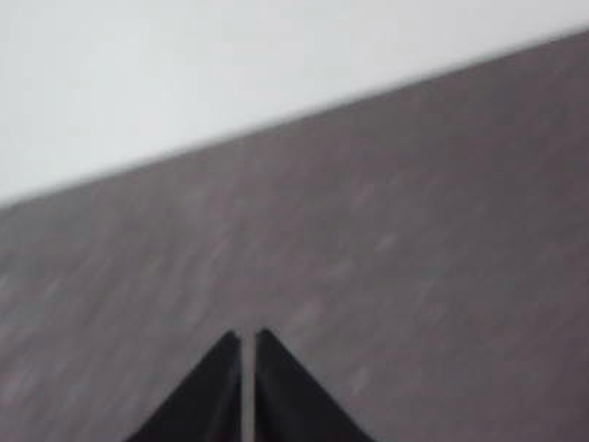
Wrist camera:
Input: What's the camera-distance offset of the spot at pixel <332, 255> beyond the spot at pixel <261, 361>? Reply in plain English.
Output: Measured from the camera, the spot at pixel <332, 255> sits behind the spot at pixel <261, 361> by 0.415 metres.
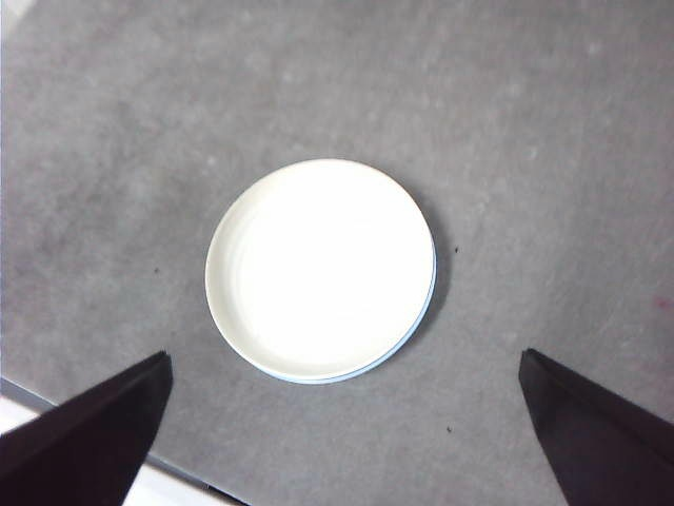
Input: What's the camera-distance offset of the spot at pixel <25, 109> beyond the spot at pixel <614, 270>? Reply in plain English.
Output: Measured from the camera, the spot at pixel <25, 109> sits behind the spot at pixel <614, 270> by 0.261 metres.
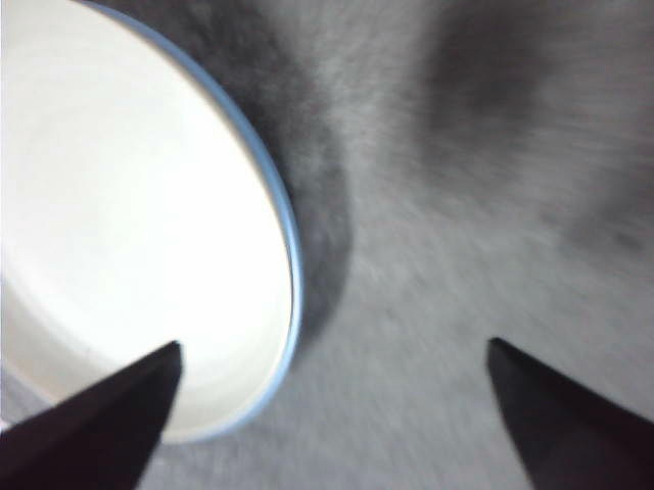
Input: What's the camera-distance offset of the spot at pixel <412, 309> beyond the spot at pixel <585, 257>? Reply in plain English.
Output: Measured from the camera, the spot at pixel <412, 309> sits behind the spot at pixel <585, 257> by 0.030 metres.
